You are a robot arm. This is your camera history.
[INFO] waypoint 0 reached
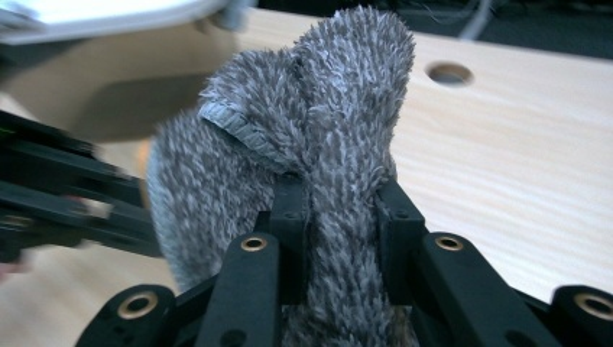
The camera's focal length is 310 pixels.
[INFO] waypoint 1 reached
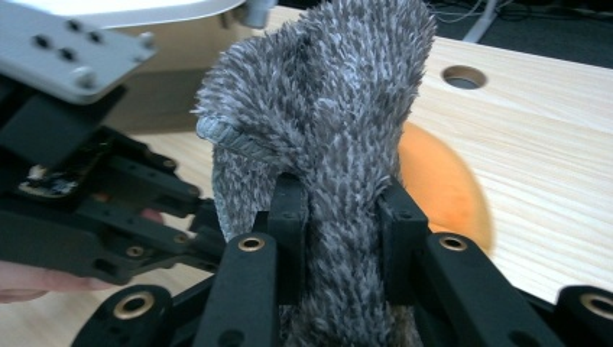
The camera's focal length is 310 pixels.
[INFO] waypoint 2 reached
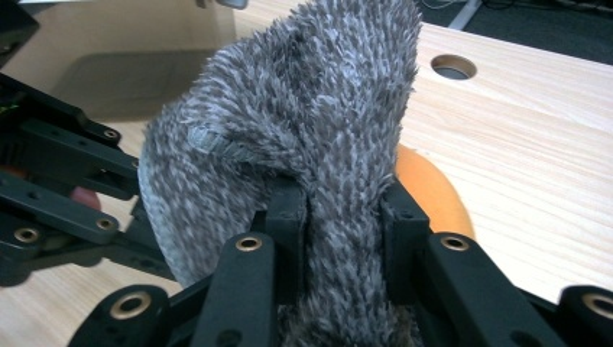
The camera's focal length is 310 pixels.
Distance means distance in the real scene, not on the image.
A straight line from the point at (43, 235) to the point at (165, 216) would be 4 cm long.
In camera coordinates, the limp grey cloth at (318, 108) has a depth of 9 cm.
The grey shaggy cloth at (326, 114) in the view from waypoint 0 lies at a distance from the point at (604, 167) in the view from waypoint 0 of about 29 cm.
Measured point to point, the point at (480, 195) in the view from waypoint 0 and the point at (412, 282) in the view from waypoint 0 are 21 cm apart.
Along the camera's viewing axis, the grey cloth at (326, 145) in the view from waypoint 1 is 9 cm out.
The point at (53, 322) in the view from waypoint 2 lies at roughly 19 cm from the camera.
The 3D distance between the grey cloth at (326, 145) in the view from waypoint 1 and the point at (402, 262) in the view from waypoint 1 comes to 4 cm.
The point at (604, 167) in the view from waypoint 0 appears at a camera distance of 26 cm.
